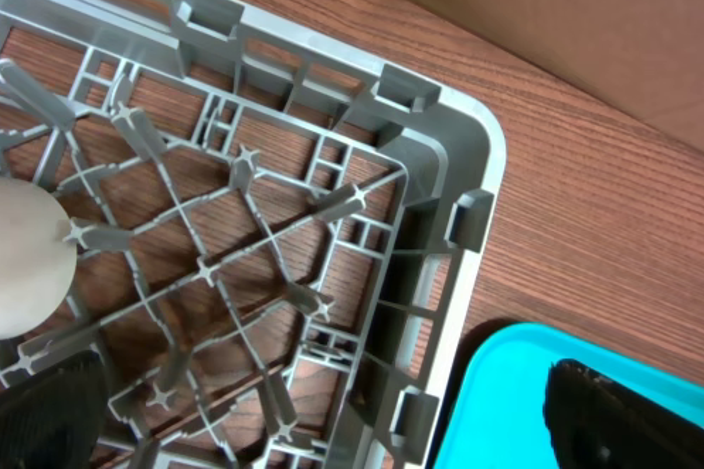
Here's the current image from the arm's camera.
Distance from the claw tips to the square grey plastic dish rack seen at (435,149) is estimated at 18.5 cm.
